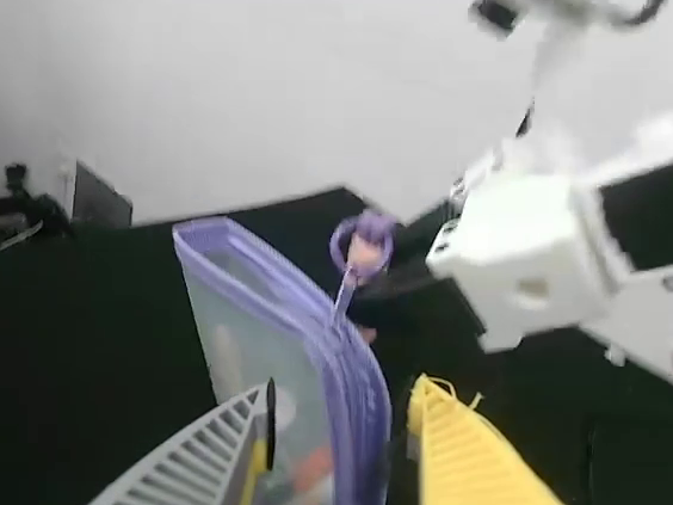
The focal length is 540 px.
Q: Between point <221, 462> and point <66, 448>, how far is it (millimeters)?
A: Around 353 millimeters.
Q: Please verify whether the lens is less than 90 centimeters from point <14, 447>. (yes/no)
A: Yes.
